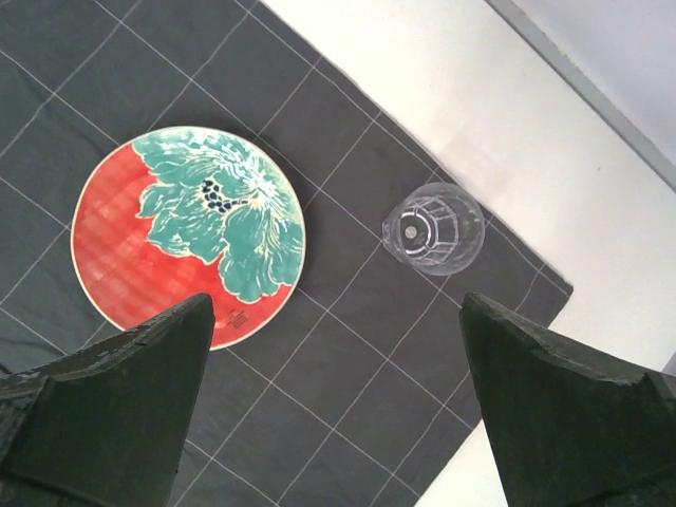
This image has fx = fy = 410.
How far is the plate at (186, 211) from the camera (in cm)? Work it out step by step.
True size ≈ 21.7 cm
Opposite edges: (76, 209), (303, 259)
Size in the image = √((303 - 76)² + (259 - 209)²) = 232 px
Depth = focal length · true size / size in the image = 410 · 21.7 / 232 = 38.3 cm
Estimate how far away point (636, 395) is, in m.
0.06
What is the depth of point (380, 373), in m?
0.46
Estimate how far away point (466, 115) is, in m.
0.47
